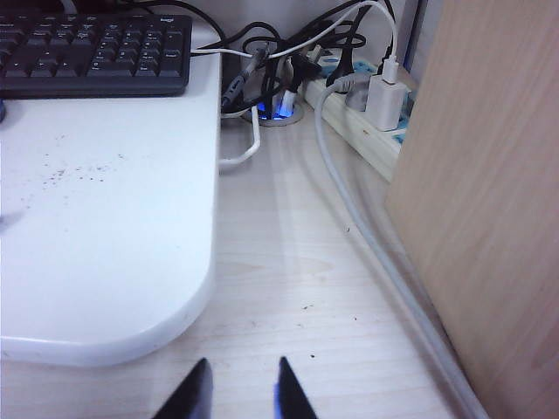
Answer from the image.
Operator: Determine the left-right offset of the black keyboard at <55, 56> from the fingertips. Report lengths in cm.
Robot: left: 19.4 centimetres
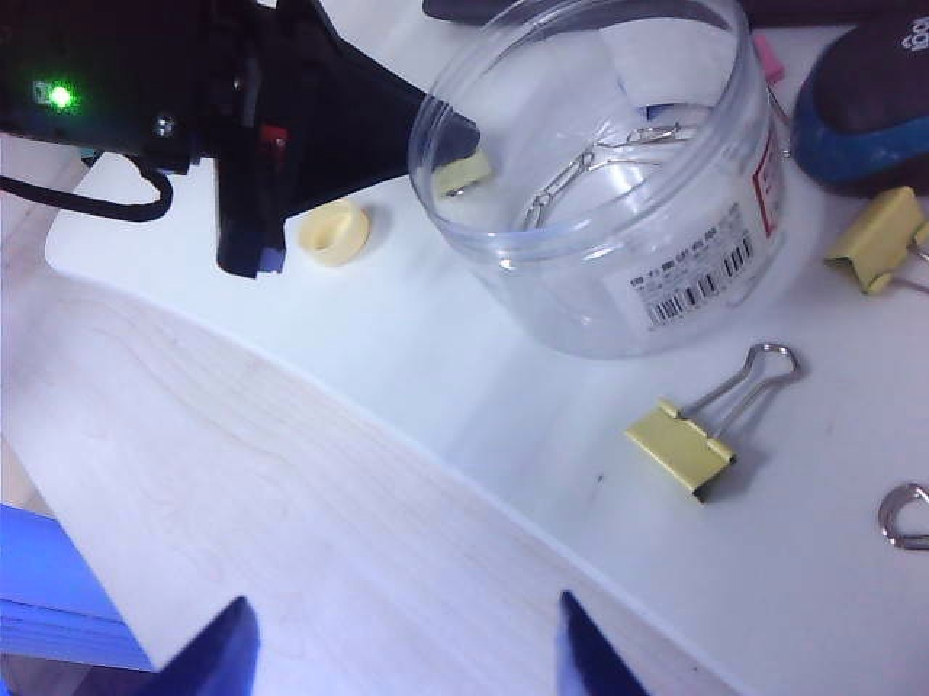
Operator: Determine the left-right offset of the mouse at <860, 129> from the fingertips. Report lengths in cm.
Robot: right: 10.9 centimetres
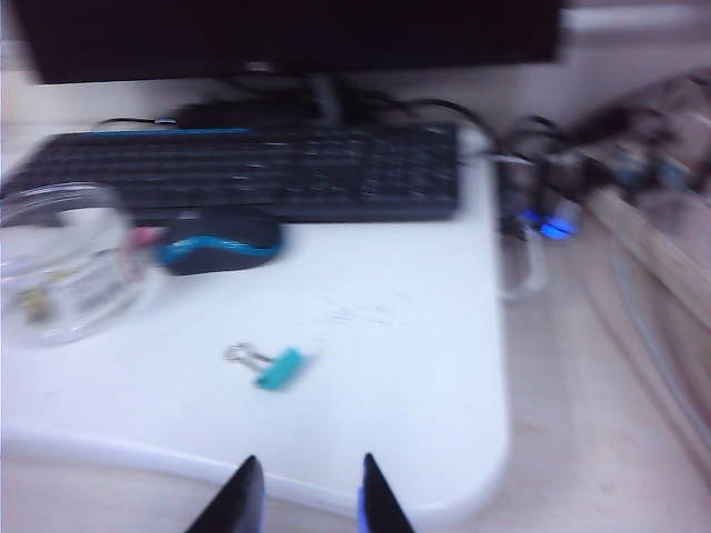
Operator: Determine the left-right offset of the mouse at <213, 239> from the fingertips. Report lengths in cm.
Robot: left: 10.2 centimetres
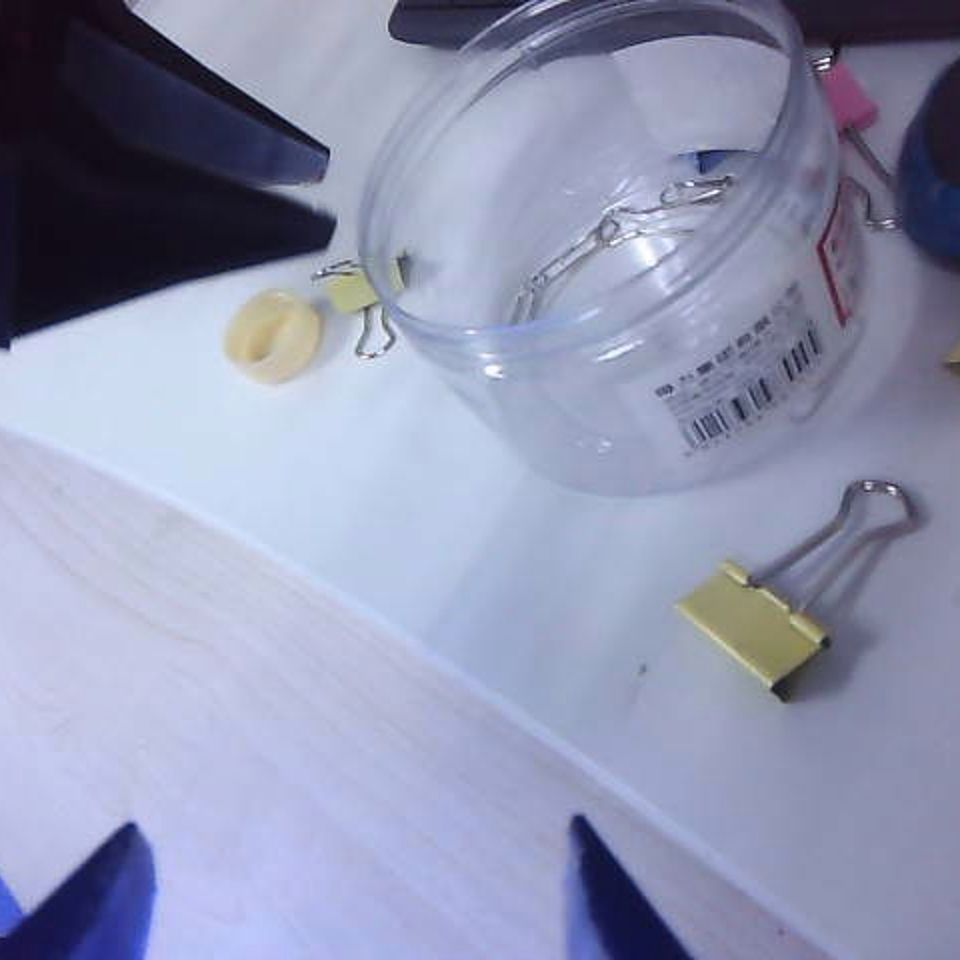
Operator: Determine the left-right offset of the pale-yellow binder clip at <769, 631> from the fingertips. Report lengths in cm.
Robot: right: 6.9 centimetres
